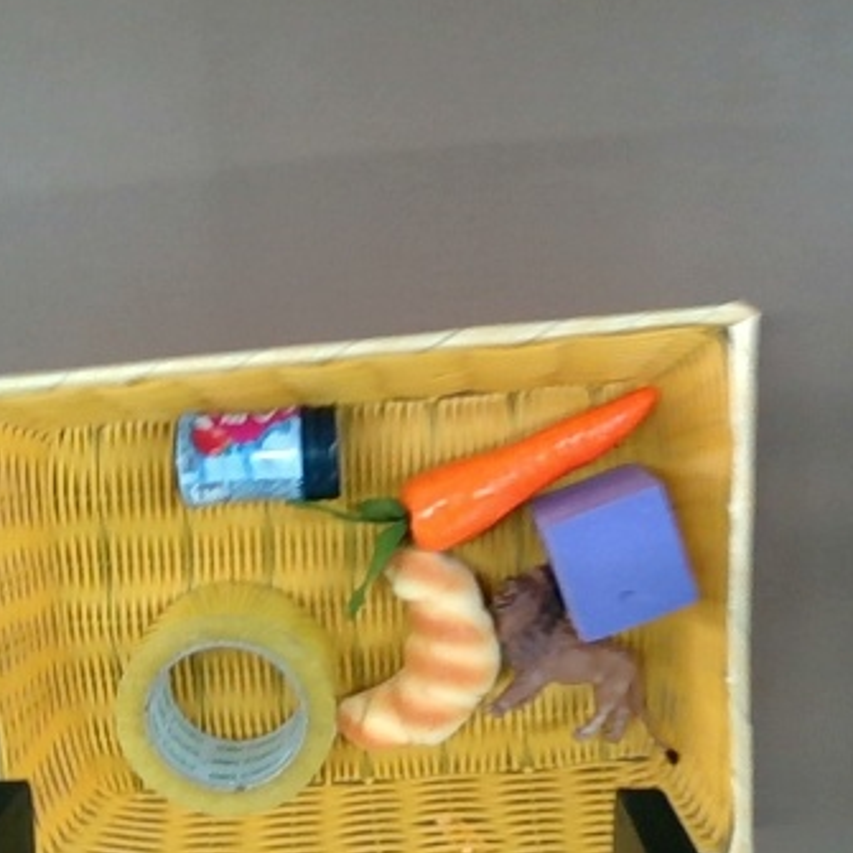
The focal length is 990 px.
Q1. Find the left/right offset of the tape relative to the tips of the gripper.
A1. left 7.3 cm

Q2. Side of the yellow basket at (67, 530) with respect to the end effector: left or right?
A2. left

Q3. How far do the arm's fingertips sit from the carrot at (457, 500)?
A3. 33.0 cm

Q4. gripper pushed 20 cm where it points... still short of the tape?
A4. yes

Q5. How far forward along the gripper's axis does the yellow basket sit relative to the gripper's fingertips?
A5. 36.1 cm

